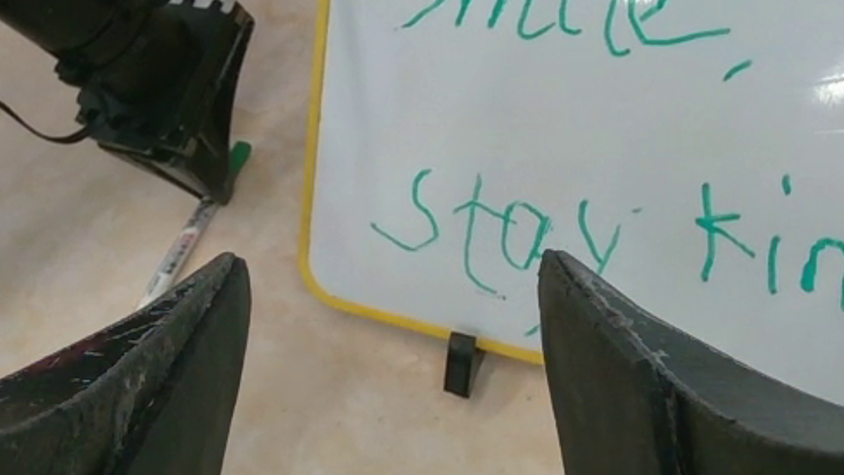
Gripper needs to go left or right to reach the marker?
left

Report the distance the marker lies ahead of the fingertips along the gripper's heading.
approximately 0.174 m

